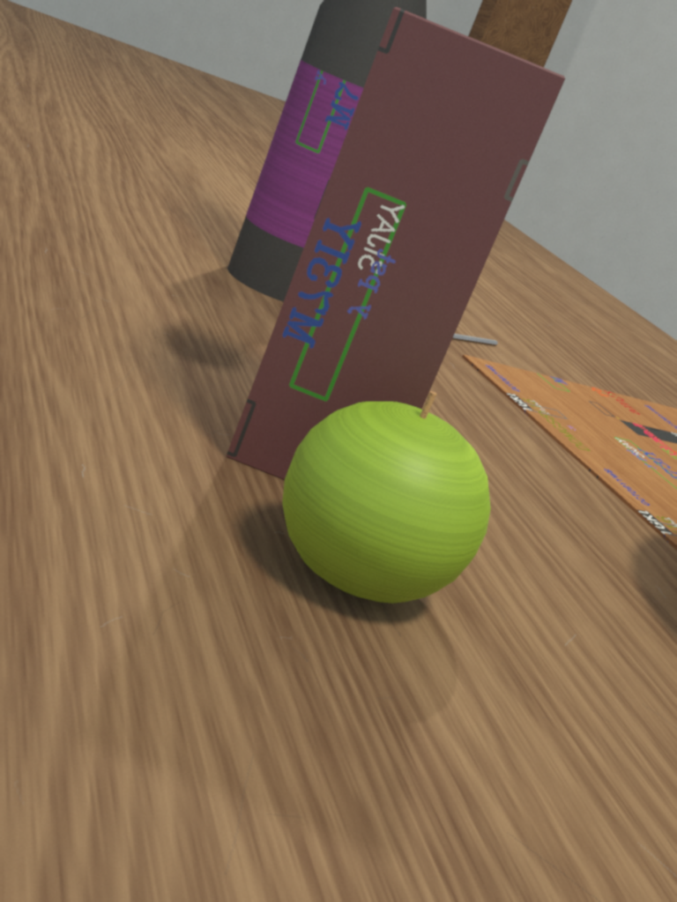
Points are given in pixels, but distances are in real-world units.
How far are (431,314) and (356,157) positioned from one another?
7.1 cm

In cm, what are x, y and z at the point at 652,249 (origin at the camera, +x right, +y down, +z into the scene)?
(88.5, -56.7, 322.6)

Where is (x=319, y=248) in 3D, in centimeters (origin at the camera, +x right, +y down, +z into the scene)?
(-0.8, -8.3, 47.1)

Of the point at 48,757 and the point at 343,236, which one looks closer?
the point at 48,757

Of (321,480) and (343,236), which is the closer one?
(321,480)

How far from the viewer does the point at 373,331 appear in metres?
0.48

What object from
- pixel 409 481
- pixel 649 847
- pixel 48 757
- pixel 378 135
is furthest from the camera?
pixel 378 135

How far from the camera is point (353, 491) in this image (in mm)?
396

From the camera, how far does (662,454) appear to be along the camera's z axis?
78.5cm

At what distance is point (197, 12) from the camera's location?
13.394 feet

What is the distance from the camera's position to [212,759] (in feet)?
1.03

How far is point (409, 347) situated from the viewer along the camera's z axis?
0.48 m

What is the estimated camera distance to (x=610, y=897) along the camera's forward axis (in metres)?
0.33

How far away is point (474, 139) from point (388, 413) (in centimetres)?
12.0

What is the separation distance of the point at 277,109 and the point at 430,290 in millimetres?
1486

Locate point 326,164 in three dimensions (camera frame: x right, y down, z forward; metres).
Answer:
(-0.008, -0.188, 0.750)

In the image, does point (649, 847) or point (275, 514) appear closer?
point (649, 847)

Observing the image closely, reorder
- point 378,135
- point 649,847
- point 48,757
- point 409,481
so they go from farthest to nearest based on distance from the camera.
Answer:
point 378,135 > point 409,481 > point 649,847 > point 48,757

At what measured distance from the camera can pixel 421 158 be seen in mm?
456

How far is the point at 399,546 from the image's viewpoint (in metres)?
0.40

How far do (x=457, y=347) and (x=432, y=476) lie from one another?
0.47 meters

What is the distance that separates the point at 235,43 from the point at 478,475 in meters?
3.88

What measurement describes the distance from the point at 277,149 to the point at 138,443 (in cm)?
34.5
